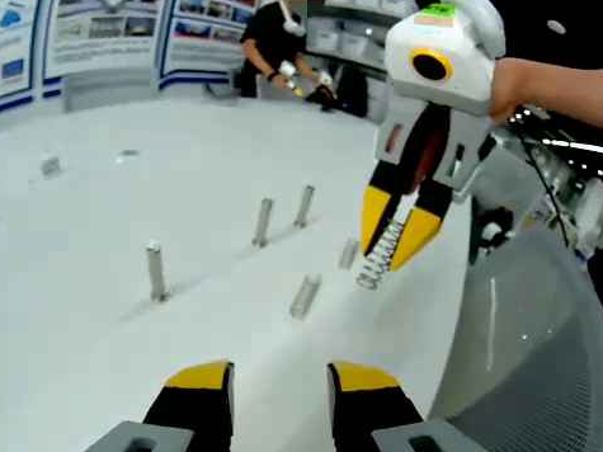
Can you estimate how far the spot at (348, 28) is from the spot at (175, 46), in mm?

2204 mm.

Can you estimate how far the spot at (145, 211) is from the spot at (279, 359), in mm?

243 mm.

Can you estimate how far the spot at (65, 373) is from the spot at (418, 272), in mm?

404 mm.

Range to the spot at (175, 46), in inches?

67.1 in.

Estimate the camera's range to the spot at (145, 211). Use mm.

298 mm.

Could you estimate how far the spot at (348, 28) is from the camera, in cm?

274.9 cm.

